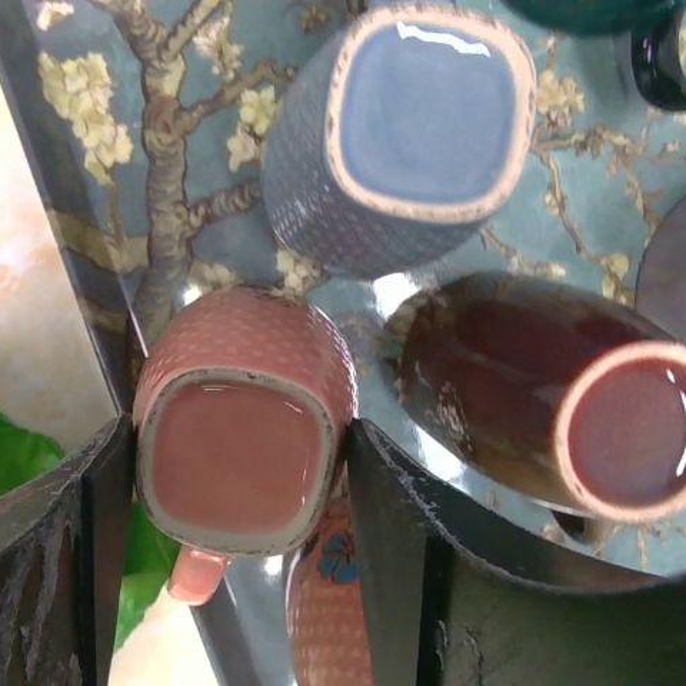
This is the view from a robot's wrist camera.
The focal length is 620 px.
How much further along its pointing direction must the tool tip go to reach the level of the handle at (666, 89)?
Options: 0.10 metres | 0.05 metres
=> 0.10 metres
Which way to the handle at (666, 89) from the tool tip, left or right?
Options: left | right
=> right
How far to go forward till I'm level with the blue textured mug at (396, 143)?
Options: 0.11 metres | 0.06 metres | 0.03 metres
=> 0.03 metres
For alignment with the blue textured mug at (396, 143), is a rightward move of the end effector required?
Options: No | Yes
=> Yes
